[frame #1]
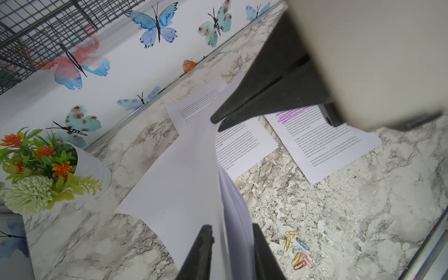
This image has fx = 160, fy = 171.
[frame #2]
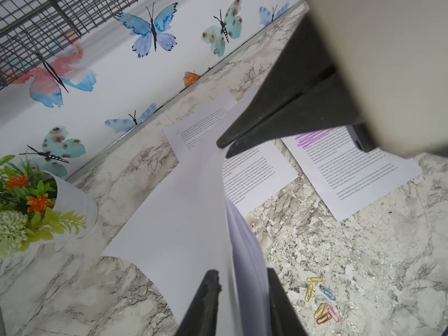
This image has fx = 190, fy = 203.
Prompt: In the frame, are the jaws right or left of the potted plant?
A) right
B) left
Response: A)

